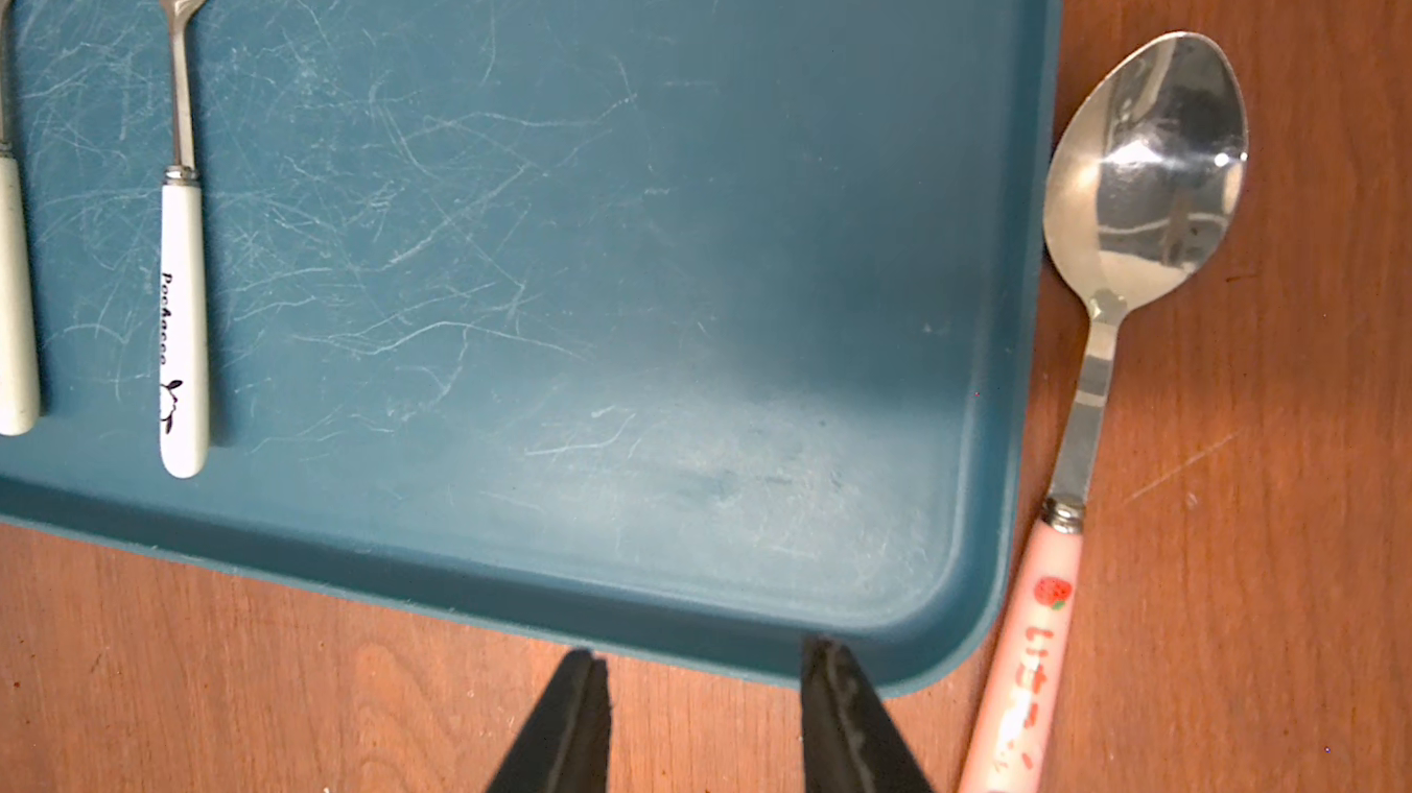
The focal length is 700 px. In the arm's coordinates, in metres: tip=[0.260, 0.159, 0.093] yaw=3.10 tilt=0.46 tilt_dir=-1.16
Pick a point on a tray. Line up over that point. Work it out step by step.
Tray: at (502, 195)
Going straight down, the gripper lands at: (786, 499)
Error right in the picture: about -0.074 m
Error up in the picture: about 0.069 m
Picture right, in the arm's axes = (cos(yaw), sin(yaw)) = (cos(3.10), sin(3.10)) = (-0.999, 0.042)
Picture up, in the arm's axes = (-sin(yaw), cos(yaw)) = (-0.042, -0.999)
Move = error right * picture right + error up * picture up = -0.074 * (-0.999, 0.042) + 0.069 * (-0.042, -0.999) = (0.071, -0.072) m
New position = tip + move = (0.260, 0.159) + (0.071, -0.072) = (0.331, 0.087) m
Distance to move = sqrt(0.071^2 + (-0.072)^2) = 0.101 m
Lined up before moving (within 0.02 m)? 0.101 >= 0.02, so no
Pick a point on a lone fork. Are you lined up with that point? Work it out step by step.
Lone fork: at (184, 284)
Going straight down, the gripper lands at: (786, 499)
Error right in the picture: about -0.171 m
Error up in the picture: about 0.046 m
Picture right, in the arm's axes = (cos(yaw), sin(yaw)) = (cos(3.10), sin(3.10)) = (-0.999, 0.042)
Picture up, in the arm's axes = (-sin(yaw), cos(yaw)) = (-0.042, -0.999)
Move = error right * picture right + error up * picture up = -0.171 * (-0.999, 0.042) + 0.046 * (-0.042, -0.999) = (0.169, -0.053) m
New position = tip + move = (0.260, 0.159) + (0.169, -0.053) = (0.429, 0.106) m
Distance to move = sqrt(0.169^2 + (-0.053)^2) = 0.177 m
Lined up (within 0.02 m)? 0.177 >= 0.02, so no
